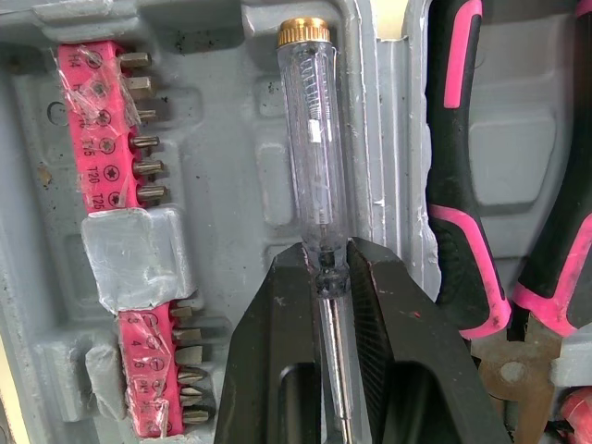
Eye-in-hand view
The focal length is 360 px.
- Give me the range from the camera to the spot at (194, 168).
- 11.1 cm
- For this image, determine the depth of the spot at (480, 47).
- 10.3 cm
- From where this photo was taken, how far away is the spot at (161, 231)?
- 10.9 cm
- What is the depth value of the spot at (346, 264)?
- 9.8 cm
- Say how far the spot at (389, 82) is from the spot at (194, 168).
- 6.1 cm
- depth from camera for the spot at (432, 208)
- 10.6 cm
